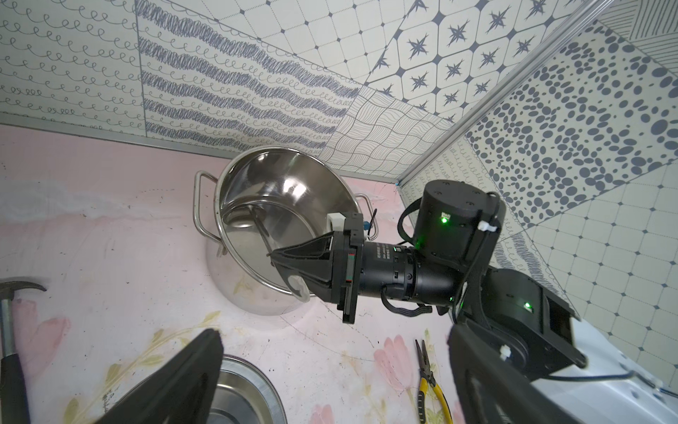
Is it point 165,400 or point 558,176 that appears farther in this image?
point 558,176

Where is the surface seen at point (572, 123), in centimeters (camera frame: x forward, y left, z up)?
(55.3, -55.6, 18.2)

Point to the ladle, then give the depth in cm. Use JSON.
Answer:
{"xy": [261, 232], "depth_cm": 52.7}

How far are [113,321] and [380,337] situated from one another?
489mm

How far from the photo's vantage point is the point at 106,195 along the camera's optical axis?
1.373 feet

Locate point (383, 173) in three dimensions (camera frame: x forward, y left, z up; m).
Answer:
(0.896, -0.183, 0.117)

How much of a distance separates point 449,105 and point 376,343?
63.2cm

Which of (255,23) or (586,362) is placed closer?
(586,362)

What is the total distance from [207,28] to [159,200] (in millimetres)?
301

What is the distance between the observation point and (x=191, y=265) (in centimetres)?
42.9

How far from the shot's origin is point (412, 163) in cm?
88.6

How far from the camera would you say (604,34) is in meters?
0.518

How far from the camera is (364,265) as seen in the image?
9.57 inches

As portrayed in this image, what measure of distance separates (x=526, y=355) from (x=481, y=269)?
0.219 ft

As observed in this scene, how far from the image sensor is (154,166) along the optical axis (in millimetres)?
488

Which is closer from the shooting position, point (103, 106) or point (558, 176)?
point (103, 106)

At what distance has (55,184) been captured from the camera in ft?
1.282

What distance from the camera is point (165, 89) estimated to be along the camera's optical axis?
0.453 meters

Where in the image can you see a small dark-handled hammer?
[10, 323]
